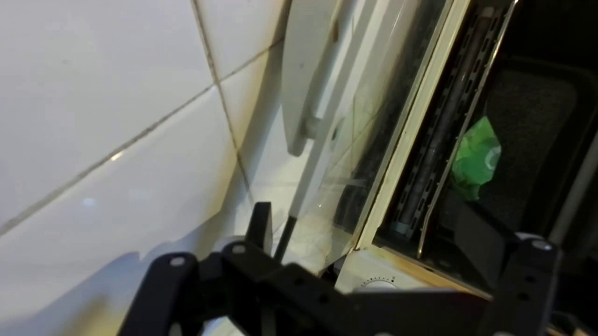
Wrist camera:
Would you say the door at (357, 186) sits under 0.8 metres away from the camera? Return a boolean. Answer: true
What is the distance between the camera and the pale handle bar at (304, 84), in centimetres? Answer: about 14.4 centimetres
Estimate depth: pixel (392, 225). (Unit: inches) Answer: about 15.1 inches
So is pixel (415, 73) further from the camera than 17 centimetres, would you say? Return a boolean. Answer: true
